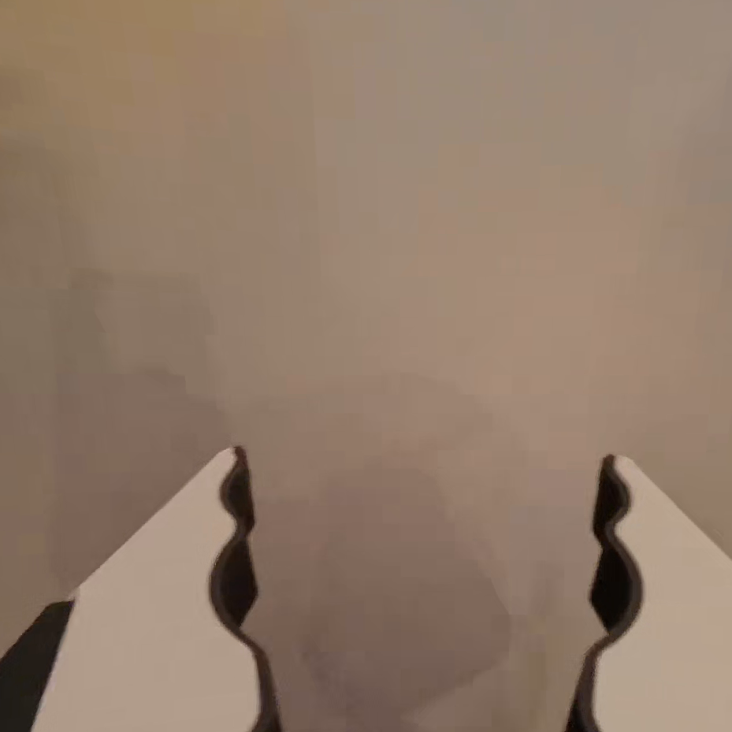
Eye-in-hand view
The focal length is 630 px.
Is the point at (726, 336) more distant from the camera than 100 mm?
Yes.
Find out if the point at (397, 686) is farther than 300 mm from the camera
No.
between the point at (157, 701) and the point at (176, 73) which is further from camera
The point at (176, 73).
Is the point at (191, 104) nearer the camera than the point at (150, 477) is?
No.
